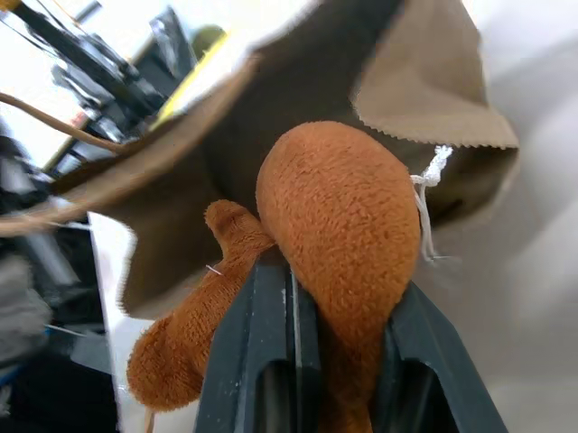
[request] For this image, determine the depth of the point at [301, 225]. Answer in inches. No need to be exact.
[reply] Around 3 in.
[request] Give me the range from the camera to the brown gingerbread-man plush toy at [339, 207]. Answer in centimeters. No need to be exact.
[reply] 6 cm.
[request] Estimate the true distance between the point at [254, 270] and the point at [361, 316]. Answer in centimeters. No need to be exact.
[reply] About 3 cm, straight-line.
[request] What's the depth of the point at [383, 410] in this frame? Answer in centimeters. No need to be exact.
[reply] Its depth is about 6 cm.
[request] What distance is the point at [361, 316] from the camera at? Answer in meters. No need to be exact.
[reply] Looks like 0.06 m.
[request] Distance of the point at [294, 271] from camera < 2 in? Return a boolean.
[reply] false
